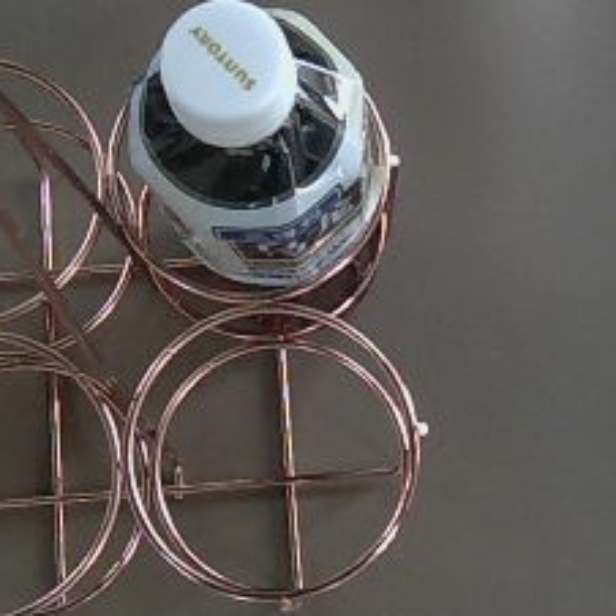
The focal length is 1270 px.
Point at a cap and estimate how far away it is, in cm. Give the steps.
Pixel: (224, 64)
Endpoints: (205, 5), (251, 142)
Span in pixels = √((251 − 205)² + (142 − 5)²) = 145 px
Physical span ≈ 3.3 cm
Distance from the camera = focal length × physical span ÷ span in pixels = 1270 × 3.3 ÷ 145 = 28.9 cm
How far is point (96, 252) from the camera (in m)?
0.500
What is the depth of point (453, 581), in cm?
47.1
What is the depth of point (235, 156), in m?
0.313
